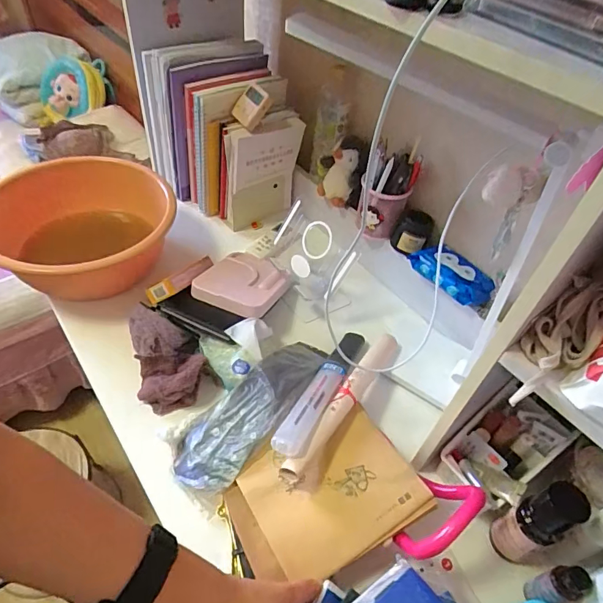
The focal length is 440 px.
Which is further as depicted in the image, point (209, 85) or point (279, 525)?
point (209, 85)

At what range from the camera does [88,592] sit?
313 mm

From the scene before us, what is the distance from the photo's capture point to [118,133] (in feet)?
4.446

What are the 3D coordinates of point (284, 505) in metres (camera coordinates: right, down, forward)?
(-0.020, 0.240, 0.518)

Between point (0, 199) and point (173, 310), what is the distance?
1.512ft

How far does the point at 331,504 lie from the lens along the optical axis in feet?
1.688

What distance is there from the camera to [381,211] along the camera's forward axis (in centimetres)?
75.1

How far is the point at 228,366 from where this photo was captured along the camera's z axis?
0.634 meters

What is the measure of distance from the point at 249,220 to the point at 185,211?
0.457 feet

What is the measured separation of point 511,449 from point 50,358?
1148mm

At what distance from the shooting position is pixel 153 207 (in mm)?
877

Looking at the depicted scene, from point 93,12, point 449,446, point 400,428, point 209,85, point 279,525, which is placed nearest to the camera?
point 279,525

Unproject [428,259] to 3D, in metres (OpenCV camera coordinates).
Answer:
(0.204, -0.067, 0.706)

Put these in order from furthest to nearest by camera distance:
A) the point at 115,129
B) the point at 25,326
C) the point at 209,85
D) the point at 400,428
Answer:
the point at 115,129 → the point at 25,326 → the point at 209,85 → the point at 400,428

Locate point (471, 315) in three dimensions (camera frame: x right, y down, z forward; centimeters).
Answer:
(27.7, 2.2, 71.5)

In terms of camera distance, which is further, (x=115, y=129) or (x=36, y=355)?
(x=115, y=129)

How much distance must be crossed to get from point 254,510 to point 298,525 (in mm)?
54

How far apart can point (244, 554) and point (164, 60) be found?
29.89 inches

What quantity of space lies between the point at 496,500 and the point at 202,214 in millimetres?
743

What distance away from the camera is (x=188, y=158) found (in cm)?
91.0

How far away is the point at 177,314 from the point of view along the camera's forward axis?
2.210 ft

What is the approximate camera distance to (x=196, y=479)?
557mm

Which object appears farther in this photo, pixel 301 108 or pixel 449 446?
pixel 301 108
